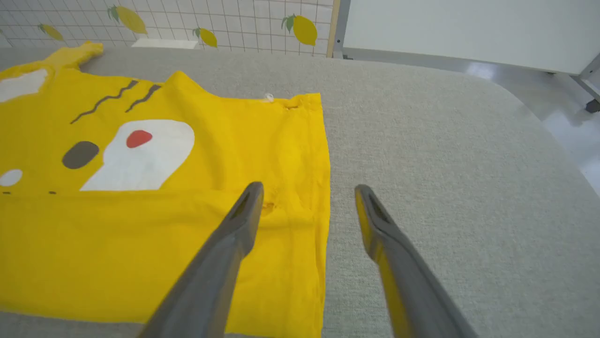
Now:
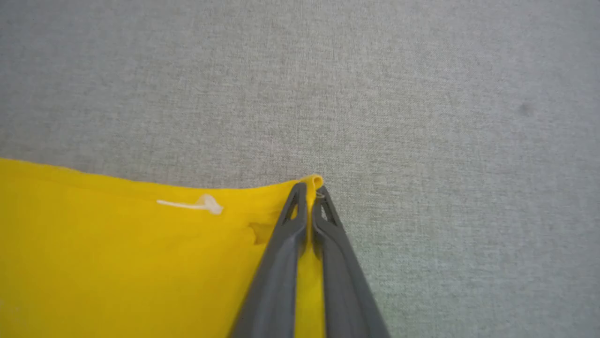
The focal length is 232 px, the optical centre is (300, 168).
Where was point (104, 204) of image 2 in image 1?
[229, 153]
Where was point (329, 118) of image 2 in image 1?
[335, 126]
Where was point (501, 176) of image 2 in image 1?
[427, 153]
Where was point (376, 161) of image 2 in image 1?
[360, 144]
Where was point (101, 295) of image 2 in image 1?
[229, 188]
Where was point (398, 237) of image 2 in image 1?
[374, 174]
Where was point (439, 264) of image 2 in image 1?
[397, 186]
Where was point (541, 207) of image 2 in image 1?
[453, 167]
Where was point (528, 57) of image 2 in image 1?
[440, 105]
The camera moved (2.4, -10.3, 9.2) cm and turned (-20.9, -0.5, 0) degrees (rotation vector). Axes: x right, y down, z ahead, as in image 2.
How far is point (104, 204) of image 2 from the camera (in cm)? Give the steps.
Match in image 1: (229, 153)
Lens distortion: small
Without the rotation = (229, 153) rotated by (20.9, 0.5, 0) degrees = (224, 62)
Disparity in y = 62 - 204 = -142 px
Pixels from centre = 62 - 168 = -106 px
Depth = (focal length · move down - pixels from centre · move ahead) / disparity = (232 · (-10.3) - (-106) · 9.2) / (-142) = (-2389.6 - (-975.2)) / (-142) = -1414.4 / (-142) = 10.0 cm
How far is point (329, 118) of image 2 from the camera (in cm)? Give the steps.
Match in image 1: (335, 126)
Lens distortion: small
Without the rotation = (335, 126) rotated by (20.9, 0.5, 0) degrees = (343, 28)
Disparity in y = 28 - 118 = -90 px
Pixels from centre = 28 - 168 = -140 px
Depth = (focal length · move down - pixels from centre · move ahead) / disparity = (232 · (-10.3) - (-140) · 9.2) / (-90) = (-2389.6 - (-1288)) / (-90) = -1101.6 / (-90) = 12.2 cm
